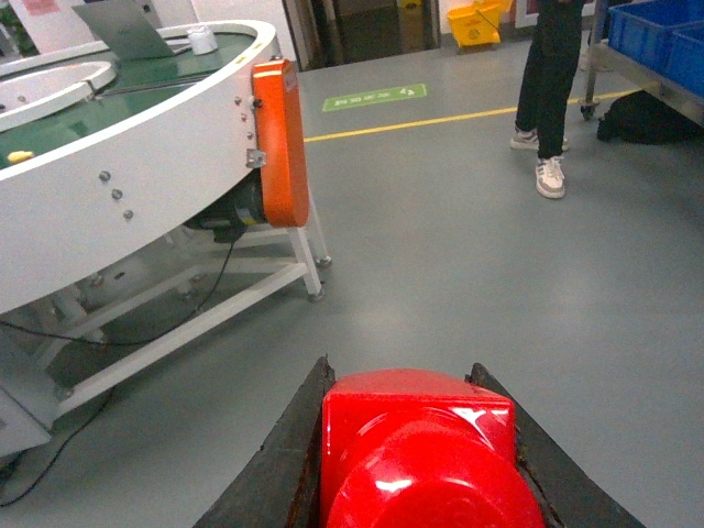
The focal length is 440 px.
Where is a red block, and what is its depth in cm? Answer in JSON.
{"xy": [419, 442], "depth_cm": 6.4}
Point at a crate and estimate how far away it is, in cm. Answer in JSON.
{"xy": [641, 30], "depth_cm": 185.3}
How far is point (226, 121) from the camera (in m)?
1.07
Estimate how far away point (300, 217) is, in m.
1.27
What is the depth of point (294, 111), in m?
1.22
